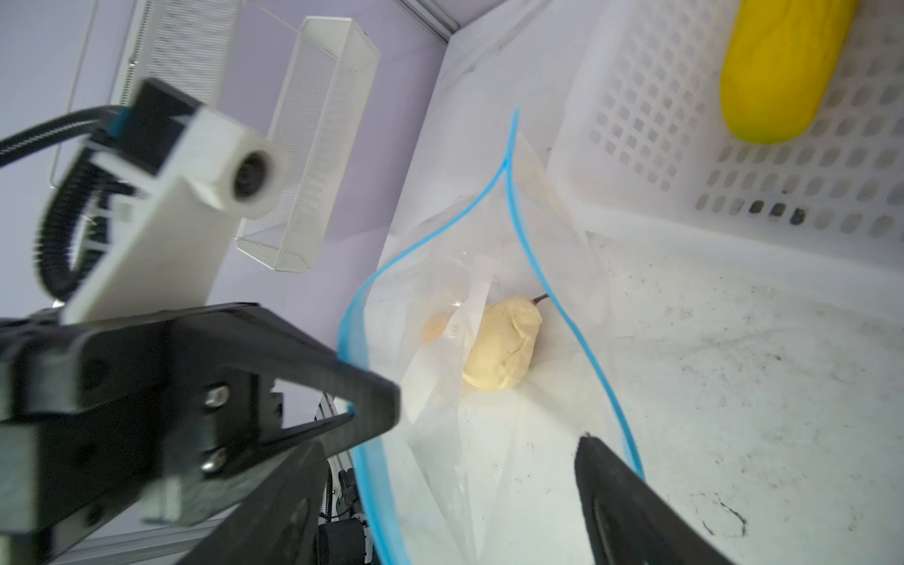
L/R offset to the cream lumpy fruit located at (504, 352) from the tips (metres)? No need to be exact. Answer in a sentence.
The side offset from the fingertips to the cream lumpy fruit located at (504, 352) works out to 0.05 m to the right.
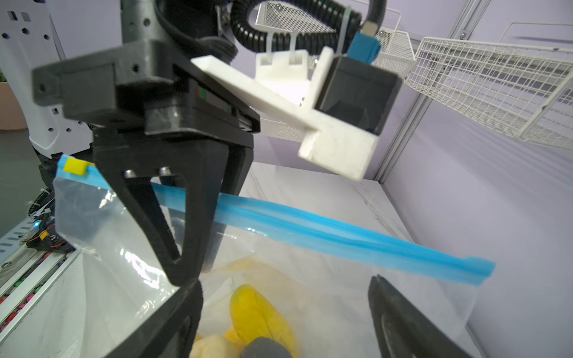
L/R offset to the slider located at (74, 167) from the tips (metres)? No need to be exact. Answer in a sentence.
The side offset from the fingertips to the slider located at (74, 167) works out to 0.14 m to the left.
